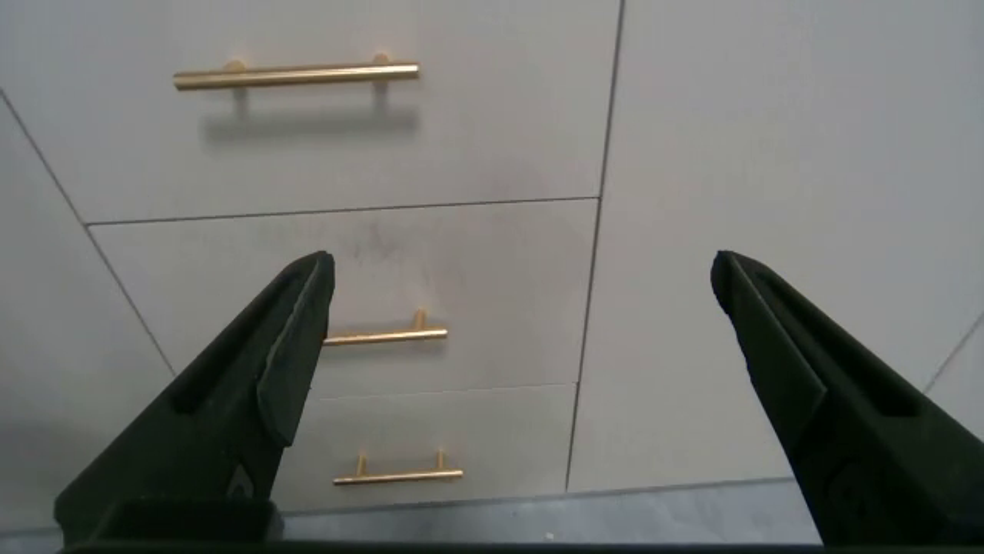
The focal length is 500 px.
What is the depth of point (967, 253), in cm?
50.0
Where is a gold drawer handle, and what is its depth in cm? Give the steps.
Location: (234, 77)
Edge pixels: (174, 77), (418, 65)
Apparent span = sqrt((418 - 174)^2 + (77 - 65)^2) = 244 px
Physical span: about 15.2 cm
Depth = focal length * physical span / apparent span = 500 * 15.2 / 244 = 31.1 cm
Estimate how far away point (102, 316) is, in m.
0.460
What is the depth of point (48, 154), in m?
0.356
